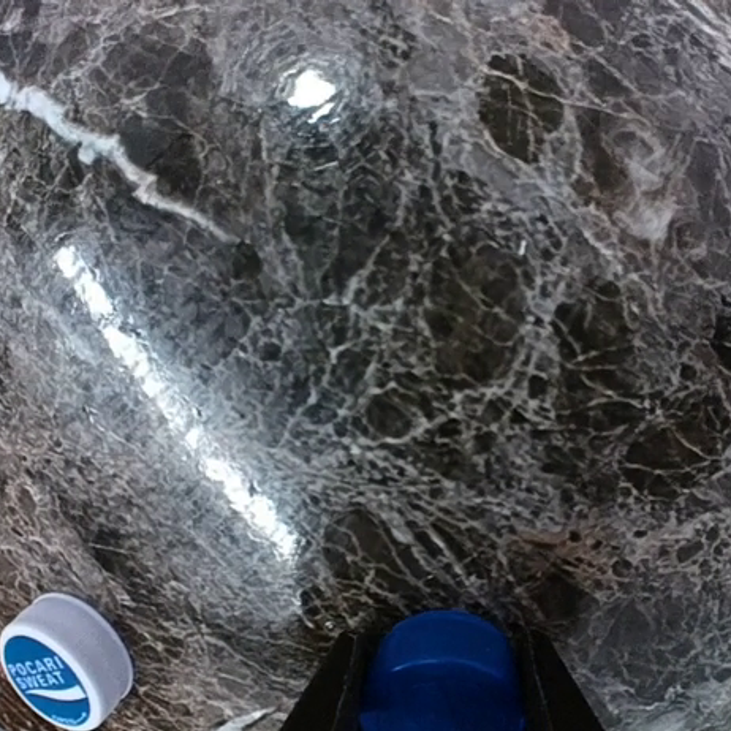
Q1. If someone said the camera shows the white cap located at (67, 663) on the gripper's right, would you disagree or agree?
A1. disagree

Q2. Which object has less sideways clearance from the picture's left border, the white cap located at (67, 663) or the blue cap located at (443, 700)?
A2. the white cap

